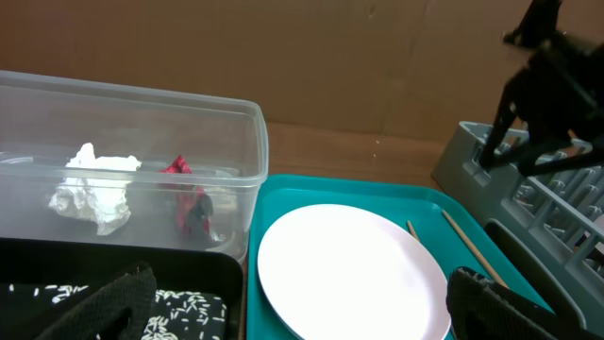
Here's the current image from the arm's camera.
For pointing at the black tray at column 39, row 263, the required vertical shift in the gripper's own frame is down.
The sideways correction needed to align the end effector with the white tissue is 167 mm left.
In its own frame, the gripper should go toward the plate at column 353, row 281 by 49 mm right and 156 mm down.
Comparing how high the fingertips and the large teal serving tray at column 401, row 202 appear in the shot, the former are lower.
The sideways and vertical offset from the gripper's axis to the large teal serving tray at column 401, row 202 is 143 mm right and 166 mm down.
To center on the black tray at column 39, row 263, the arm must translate left.
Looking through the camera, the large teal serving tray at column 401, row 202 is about 447 mm away.
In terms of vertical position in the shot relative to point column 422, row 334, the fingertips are further up.
